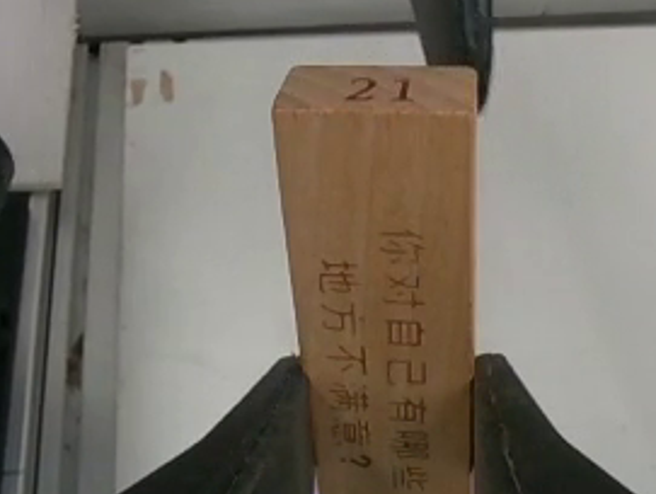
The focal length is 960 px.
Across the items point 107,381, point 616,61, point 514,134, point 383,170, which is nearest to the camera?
point 383,170

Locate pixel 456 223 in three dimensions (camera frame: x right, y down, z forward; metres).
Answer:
(0.016, -0.003, 0.119)

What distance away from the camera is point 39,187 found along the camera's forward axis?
58.3cm

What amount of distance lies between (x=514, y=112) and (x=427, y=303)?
0.53 meters

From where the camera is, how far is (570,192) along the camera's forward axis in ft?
1.93

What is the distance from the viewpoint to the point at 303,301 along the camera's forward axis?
0.13 metres

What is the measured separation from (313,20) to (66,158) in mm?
253

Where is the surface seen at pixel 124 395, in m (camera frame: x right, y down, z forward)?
(-0.102, 0.075, 0.496)

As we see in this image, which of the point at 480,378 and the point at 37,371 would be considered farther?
the point at 37,371

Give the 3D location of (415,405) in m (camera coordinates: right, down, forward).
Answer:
(0.013, 0.023, 0.136)

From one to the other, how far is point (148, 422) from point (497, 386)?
0.39 m

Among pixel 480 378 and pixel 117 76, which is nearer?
pixel 480 378

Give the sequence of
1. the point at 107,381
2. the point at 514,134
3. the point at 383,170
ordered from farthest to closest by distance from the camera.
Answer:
the point at 514,134, the point at 107,381, the point at 383,170

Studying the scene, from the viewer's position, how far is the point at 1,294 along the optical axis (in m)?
0.53

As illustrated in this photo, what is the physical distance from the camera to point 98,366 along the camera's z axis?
509 mm

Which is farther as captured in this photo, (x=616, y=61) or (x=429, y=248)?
(x=616, y=61)

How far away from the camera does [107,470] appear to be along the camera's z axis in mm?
470

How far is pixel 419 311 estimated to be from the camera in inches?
5.01

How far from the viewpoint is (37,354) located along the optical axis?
20.08 inches

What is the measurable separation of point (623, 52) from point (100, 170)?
0.37m

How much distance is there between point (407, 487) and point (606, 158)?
1.647ft

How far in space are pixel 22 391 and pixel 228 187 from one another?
0.563 ft

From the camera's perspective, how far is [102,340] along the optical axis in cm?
52.0
